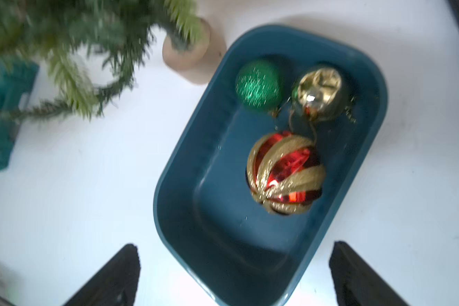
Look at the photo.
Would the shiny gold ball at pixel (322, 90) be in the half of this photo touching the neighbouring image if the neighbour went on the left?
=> no
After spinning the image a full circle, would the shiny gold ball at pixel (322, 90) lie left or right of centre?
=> right
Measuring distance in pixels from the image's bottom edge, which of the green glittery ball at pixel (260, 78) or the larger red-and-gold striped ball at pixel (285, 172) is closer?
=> the larger red-and-gold striped ball
